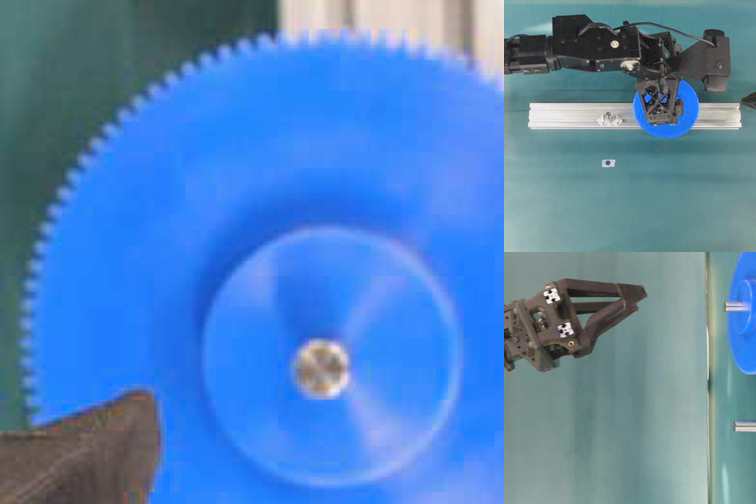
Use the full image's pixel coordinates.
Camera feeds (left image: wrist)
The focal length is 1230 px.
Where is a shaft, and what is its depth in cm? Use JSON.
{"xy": [323, 369], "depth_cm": 26.3}
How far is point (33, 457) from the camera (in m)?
0.12
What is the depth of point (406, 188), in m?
0.28
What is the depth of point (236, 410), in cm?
28.1
